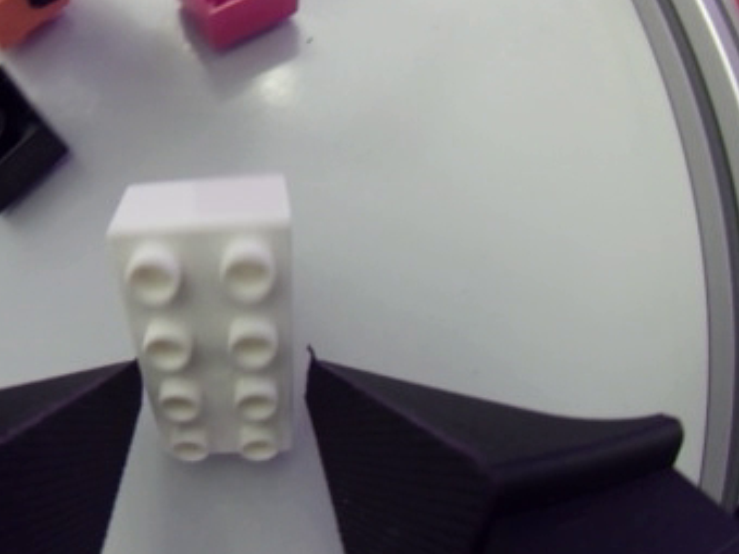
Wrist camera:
Q: What distance is the white brick at x=198, y=322 from the camera at?
A: 4.0 in
Q: The spot at pixel x=22, y=211 — depth?
A: 4.8 in
Q: How far from the camera would you say the spot at pixel x=309, y=46 is?
A: 5.8 in
Q: depth of the spot at pixel x=72, y=316
A: 4.7 in
Q: I need to know which is nearer the camera, the spot at pixel x=251, y=344 or the spot at pixel x=340, y=177.
A: the spot at pixel x=251, y=344
Q: Please report the distance between the lens and the spot at pixel x=253, y=461.
A: 4.9 in
Q: How far is the spot at pixel x=72, y=316 from the spot at pixel x=309, y=46?
A: 4.4 in
